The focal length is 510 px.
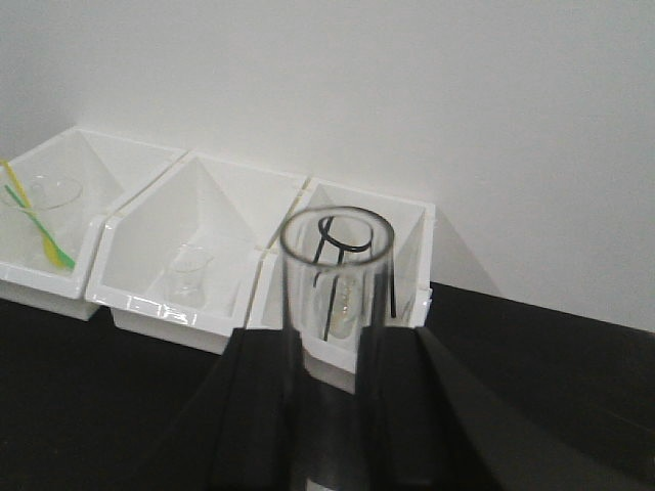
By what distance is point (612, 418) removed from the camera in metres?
0.515

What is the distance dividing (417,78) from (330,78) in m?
0.094

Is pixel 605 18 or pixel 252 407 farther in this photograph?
pixel 605 18

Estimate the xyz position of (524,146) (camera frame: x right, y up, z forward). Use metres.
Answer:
(0.211, 0.091, 0.548)

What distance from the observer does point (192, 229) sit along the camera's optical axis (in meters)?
0.646

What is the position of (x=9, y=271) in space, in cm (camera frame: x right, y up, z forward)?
(-30.0, -3.8, 48.3)

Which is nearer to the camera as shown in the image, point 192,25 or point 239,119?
point 192,25

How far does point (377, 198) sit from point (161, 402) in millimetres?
320

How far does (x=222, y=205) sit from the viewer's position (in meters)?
0.651

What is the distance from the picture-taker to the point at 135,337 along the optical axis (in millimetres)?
515

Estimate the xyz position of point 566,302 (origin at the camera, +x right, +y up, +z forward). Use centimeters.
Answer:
(29.6, -8.9, 63.4)

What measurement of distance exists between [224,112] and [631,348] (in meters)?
0.560

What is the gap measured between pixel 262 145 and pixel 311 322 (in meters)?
0.522

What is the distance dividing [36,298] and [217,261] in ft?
0.643

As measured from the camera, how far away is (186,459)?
73 mm

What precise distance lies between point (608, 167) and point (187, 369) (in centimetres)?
47.8

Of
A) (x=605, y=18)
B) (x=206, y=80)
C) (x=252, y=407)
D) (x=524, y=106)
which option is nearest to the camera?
(x=252, y=407)

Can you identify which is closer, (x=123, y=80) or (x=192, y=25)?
(x=192, y=25)

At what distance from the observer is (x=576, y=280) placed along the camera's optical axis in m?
0.615

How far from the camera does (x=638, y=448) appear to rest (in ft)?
1.600

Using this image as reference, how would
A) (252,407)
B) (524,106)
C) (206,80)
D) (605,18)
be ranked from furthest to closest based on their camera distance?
(206,80) → (524,106) → (605,18) → (252,407)

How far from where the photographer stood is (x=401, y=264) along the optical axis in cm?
58.7

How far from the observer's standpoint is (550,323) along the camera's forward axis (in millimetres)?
629
